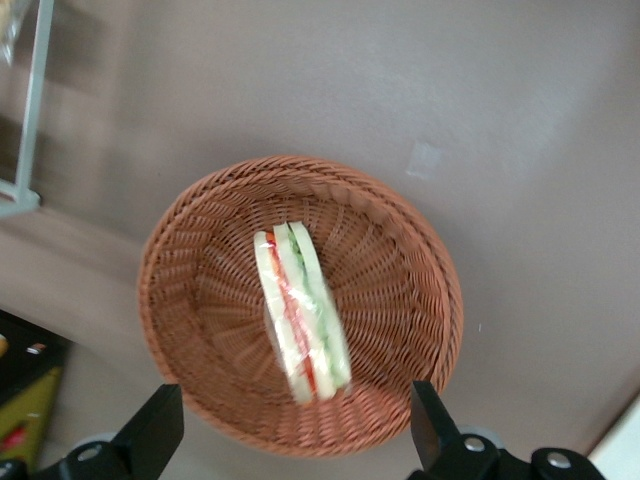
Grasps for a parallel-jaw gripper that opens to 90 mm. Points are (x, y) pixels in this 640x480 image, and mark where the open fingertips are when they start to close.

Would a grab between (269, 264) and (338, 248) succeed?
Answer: No

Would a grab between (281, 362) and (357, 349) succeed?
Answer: Yes

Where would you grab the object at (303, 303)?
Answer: [[271, 359], [360, 331]]

